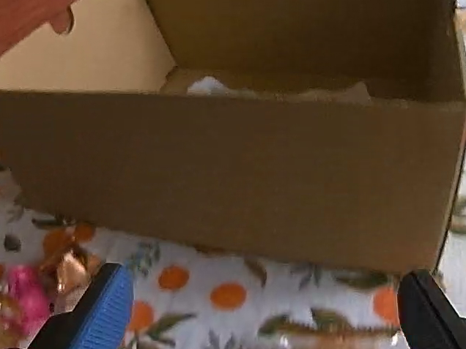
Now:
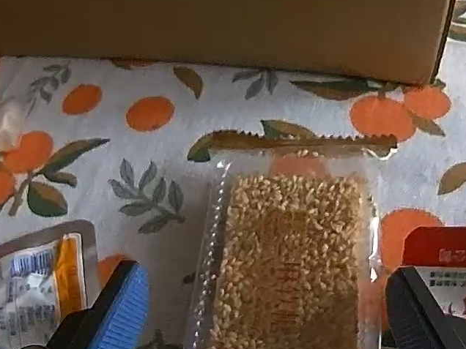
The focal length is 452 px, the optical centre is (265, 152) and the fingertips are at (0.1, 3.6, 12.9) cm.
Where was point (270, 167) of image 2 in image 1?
[316, 348]
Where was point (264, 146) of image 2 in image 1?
[313, 333]
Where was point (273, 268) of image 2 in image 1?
out of view
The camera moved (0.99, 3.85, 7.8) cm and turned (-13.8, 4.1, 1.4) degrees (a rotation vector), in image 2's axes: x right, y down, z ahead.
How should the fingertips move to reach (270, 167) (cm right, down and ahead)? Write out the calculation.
Same point in image 1: (316, 348)
Lens distortion: too large to triangulate
Estimated depth ≈ 13.9 cm
Right of the camera = (x − centre x) × depth ÷ focal length = (270 − 265) × 13.9 ÷ 452 = 0.2 cm
Down from the camera = (y − centre y) × depth ÷ focal length = (167 − 152) × 13.9 ÷ 452 = 0.5 cm
From the fingertips = (right, down, depth) − fingertips = (0.2, 0.5, 13.9) − (0.1, 3.6, 12.9) = (0.1, -3.1, 1.0) cm
Would closing now pinch that exact spot? no
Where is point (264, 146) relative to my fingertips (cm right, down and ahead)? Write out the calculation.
Same point in image 1: (313, 333)
Lens distortion: too large to triangulate
Estimated depth ≈ 14.6 cm
Right of the camera = (x − centre x) × depth ÷ focal length = (264 − 265) × 14.6 ÷ 452 = 0.0 cm
Down from the camera = (y − centre y) × depth ÷ focal length = (146 − 152) × 14.6 ÷ 452 = -0.2 cm
From the fingertips = (right, down, depth) − fingertips = (0.0, -0.2, 14.6) − (0.1, 3.6, 12.9) = (-0.1, -3.8, 1.7) cm
Would closing now pinch that exact spot? no
